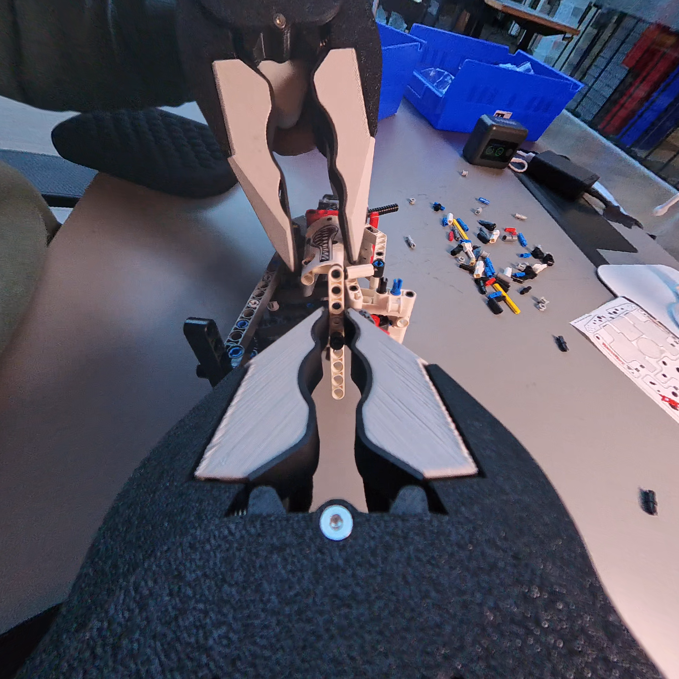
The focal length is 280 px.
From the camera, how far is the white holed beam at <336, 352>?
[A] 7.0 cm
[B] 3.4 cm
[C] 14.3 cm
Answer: [C] 14.3 cm
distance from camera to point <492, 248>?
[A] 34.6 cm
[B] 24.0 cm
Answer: [A] 34.6 cm
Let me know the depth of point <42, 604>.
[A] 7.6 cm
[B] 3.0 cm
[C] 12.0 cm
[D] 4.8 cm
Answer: [C] 12.0 cm
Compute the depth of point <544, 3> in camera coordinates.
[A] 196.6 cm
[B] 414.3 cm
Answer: [B] 414.3 cm
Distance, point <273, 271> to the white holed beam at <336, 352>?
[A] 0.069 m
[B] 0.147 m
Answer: [A] 0.069 m
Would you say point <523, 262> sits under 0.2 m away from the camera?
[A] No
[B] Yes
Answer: [A] No
